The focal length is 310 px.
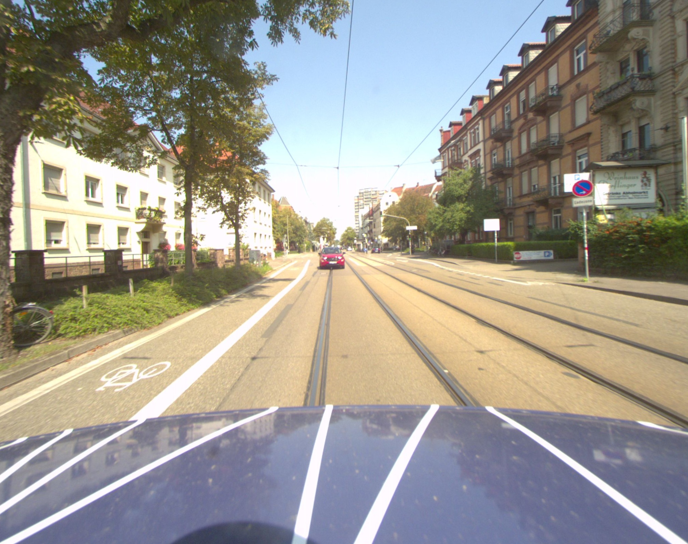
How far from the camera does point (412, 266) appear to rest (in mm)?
24325

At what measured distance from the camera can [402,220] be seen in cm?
6353

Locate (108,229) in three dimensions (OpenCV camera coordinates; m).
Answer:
(-15.88, -2.88, 20.04)

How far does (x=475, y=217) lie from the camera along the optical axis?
28.4 m

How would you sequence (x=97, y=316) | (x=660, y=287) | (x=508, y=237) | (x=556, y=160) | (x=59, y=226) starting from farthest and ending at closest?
(x=508, y=237) > (x=556, y=160) > (x=59, y=226) > (x=660, y=287) > (x=97, y=316)

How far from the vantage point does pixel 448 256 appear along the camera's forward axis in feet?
111

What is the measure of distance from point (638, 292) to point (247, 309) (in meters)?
11.7

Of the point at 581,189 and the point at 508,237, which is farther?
the point at 508,237

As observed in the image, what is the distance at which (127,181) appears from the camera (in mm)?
21827

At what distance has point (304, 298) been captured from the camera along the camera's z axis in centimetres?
1033

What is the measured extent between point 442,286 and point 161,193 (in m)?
25.2

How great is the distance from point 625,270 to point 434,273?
26.6 feet

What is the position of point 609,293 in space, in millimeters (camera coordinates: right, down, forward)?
(8138, 624, 10114)

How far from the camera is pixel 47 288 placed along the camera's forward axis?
376 inches

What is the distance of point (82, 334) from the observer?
5485 millimetres

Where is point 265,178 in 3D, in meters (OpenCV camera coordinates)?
(-4.43, -5.20, 16.84)

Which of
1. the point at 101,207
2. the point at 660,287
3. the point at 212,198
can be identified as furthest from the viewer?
the point at 101,207

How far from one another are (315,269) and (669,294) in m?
17.9

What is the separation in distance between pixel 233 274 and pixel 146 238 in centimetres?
1512

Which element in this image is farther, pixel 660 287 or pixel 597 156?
pixel 597 156

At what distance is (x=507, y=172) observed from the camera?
95.5ft

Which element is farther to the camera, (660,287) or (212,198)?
(212,198)

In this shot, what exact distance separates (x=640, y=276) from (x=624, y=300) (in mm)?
3461
